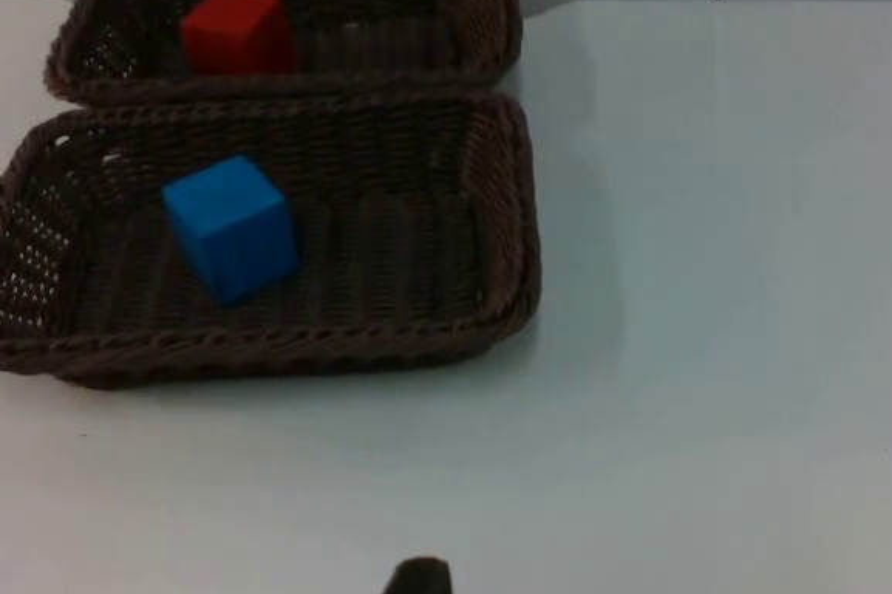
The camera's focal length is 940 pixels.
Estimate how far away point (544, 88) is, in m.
0.668
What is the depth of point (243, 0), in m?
0.627
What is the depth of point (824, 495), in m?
0.446
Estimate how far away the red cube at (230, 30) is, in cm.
60.1
